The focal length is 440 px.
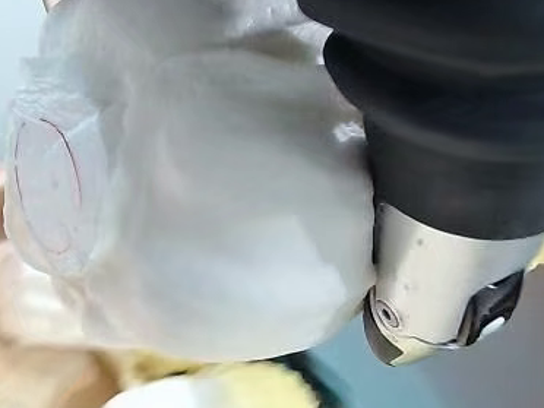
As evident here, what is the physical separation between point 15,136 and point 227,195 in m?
0.05

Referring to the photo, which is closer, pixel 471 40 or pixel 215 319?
pixel 471 40

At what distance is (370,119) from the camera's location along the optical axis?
0.223ft

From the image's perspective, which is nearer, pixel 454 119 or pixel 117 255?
pixel 454 119

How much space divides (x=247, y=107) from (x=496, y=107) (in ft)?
0.12

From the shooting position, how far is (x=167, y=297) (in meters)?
0.08

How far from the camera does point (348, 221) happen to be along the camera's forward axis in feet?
0.26

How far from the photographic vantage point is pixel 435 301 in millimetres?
85

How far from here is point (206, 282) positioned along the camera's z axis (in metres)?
0.08

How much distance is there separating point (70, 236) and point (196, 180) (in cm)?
3.2

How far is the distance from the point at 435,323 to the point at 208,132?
5.5 cm

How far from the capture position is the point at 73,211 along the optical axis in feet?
0.28

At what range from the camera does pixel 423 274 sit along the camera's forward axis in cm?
8.2

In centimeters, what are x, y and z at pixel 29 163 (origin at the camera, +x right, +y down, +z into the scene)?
(-4.9, -0.8, 8.4)

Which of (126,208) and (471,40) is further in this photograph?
(126,208)

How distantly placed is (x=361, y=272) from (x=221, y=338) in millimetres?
29

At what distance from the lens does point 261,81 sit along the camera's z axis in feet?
0.25

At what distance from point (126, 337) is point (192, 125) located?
47 mm

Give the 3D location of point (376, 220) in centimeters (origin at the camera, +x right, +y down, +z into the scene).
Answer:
(1.8, 0.3, 8.3)

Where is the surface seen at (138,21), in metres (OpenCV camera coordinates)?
(-0.025, -0.034, 0.079)

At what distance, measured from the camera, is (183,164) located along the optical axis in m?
0.07
